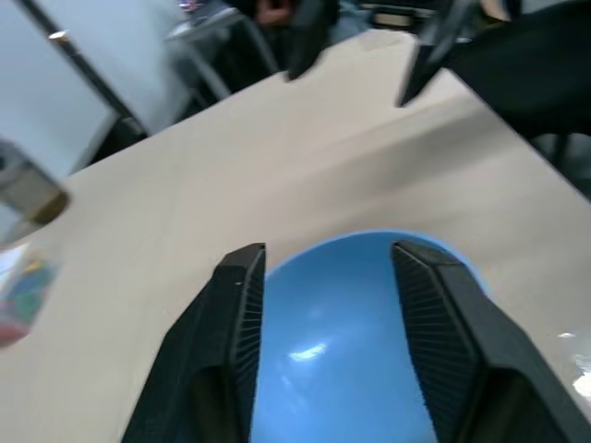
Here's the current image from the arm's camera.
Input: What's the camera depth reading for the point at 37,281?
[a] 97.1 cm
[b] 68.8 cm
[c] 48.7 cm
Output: c
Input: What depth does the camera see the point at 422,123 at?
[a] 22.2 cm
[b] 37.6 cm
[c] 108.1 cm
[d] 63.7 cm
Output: b
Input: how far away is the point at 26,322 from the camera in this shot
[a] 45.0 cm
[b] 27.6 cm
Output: a
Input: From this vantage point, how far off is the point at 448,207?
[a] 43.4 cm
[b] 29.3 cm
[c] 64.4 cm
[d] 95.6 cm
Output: b
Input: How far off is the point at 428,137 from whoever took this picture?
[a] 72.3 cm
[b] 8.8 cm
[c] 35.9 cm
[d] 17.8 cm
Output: c
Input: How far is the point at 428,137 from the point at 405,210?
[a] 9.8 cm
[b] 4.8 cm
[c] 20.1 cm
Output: a
